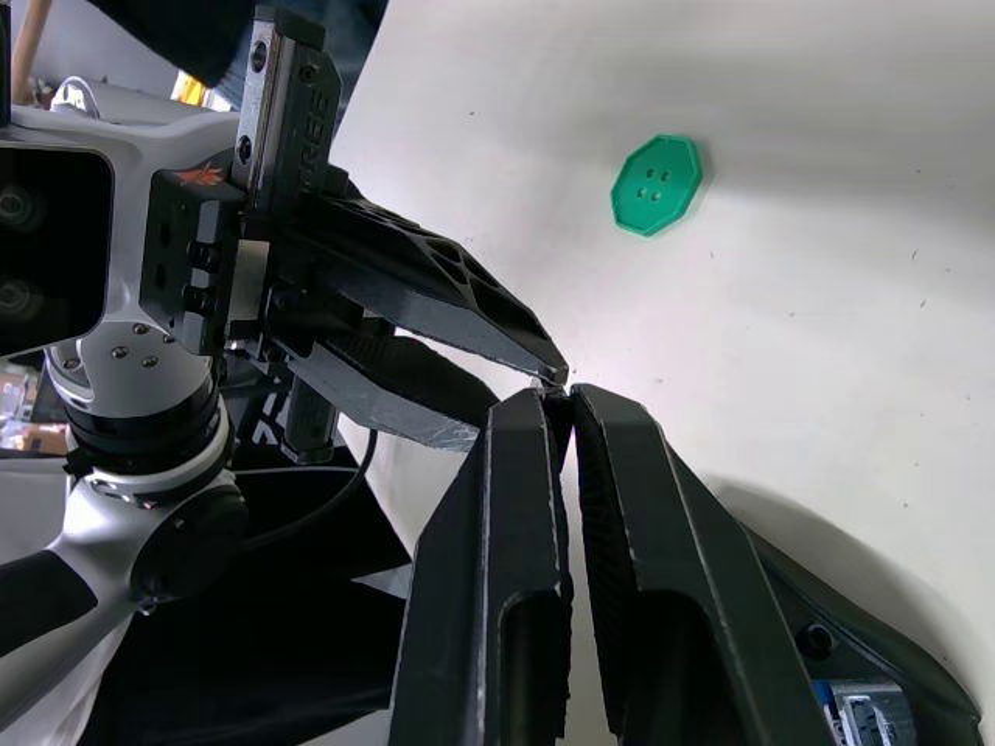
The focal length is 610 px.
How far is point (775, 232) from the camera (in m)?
0.227
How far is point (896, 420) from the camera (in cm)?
18.3
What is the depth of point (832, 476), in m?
0.193
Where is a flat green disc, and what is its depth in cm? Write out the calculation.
Pixel: (656, 184)
Endpoints: (633, 232), (681, 136)
Span in the image = sqrt((681 - 633)^2 + (232 - 136)^2) = 107 px
Physical span: about 4.5 cm
Depth = focal length * physical span / span in the image = 610 * 4.5 / 107 = 25.7 cm
